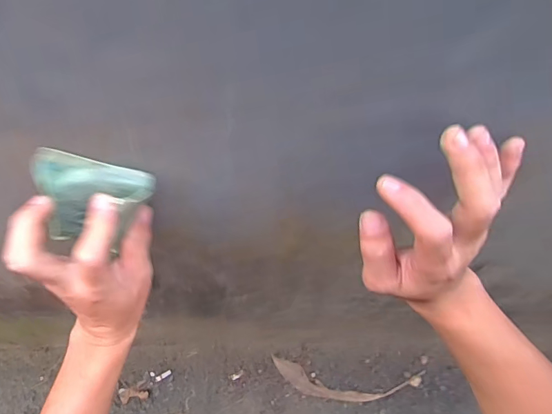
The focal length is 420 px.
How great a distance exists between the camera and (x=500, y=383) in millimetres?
379

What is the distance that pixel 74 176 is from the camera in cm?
27.0

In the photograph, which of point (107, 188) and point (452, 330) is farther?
point (452, 330)

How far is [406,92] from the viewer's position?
60.0 cm

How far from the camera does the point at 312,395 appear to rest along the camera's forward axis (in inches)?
35.01

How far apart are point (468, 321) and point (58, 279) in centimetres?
33.0

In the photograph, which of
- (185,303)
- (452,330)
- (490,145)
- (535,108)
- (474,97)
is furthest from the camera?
(185,303)

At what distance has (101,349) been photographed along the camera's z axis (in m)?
0.343

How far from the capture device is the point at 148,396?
2.737 ft

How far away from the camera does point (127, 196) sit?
0.283 metres

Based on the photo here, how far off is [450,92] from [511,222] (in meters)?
0.174

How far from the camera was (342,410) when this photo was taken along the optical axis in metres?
0.887

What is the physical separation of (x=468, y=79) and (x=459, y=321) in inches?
12.03

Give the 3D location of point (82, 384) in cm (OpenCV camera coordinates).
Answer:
(-16.6, 15.2, 33.0)

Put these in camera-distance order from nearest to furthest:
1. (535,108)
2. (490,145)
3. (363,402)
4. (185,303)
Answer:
(490,145)
(535,108)
(185,303)
(363,402)

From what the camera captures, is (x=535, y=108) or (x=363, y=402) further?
(x=363, y=402)

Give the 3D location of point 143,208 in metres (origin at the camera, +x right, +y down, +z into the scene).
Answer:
(-0.106, 0.001, 0.318)

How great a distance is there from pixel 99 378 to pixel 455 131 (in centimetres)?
32.4

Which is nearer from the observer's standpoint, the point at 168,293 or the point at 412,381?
the point at 168,293

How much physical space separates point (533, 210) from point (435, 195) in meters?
0.298

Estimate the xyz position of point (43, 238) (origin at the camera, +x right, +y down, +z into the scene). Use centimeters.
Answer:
(-16.5, 2.2, 27.2)

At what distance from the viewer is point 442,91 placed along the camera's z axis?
0.569 metres

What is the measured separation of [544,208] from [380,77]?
0.832 feet
